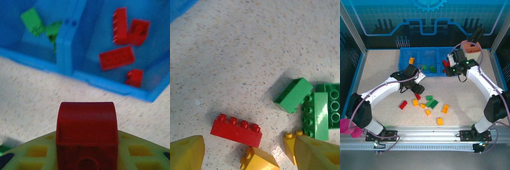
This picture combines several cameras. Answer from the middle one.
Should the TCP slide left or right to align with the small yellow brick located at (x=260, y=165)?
right

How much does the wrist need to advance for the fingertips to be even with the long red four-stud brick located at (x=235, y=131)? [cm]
7.2 cm

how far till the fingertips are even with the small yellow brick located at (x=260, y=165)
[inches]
2.1 in

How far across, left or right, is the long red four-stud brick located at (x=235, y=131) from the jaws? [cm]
1.6 cm left

